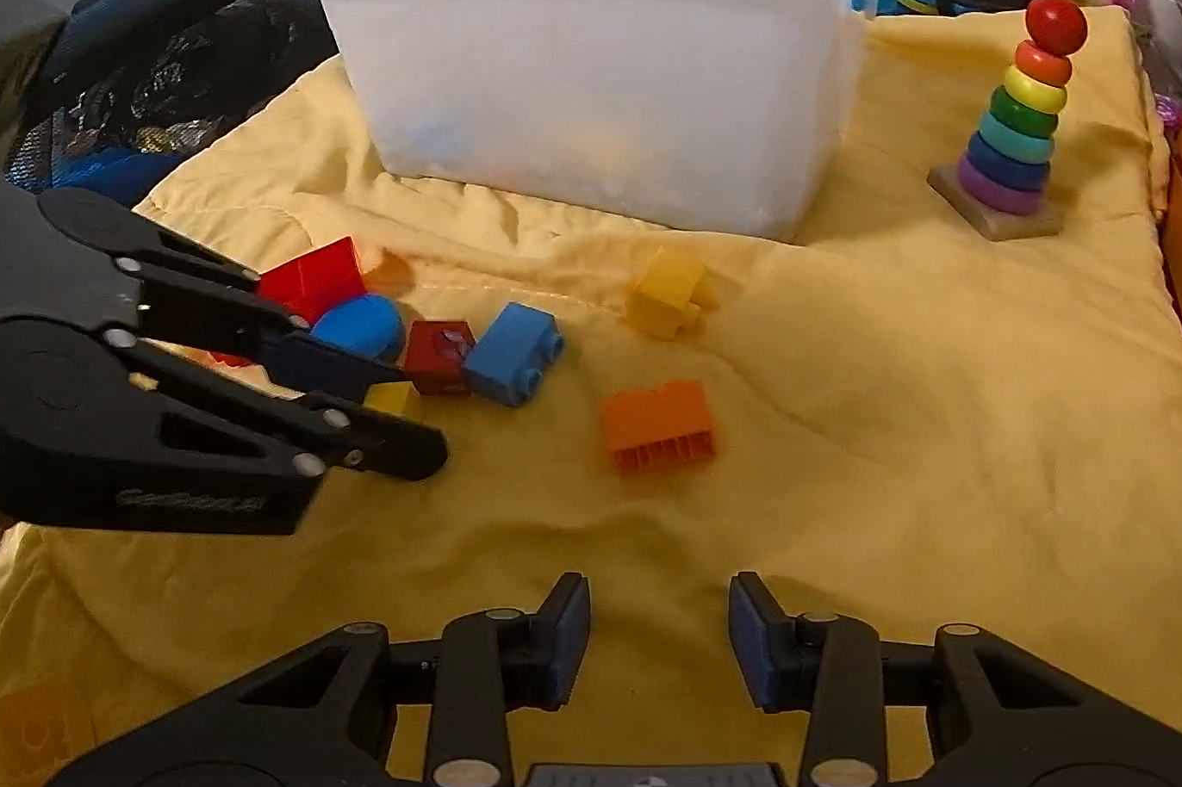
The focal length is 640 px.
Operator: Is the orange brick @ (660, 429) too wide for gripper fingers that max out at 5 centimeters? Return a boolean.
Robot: False
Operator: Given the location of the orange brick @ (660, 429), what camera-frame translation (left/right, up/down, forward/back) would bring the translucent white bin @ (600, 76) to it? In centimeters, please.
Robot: 2.4 to the right; 13.6 down; 3.3 back
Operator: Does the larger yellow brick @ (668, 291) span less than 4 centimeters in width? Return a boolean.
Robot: True
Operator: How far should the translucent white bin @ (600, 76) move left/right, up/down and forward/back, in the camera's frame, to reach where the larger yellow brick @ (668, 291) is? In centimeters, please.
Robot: 2.6 to the right; 8.8 down; 0.1 forward
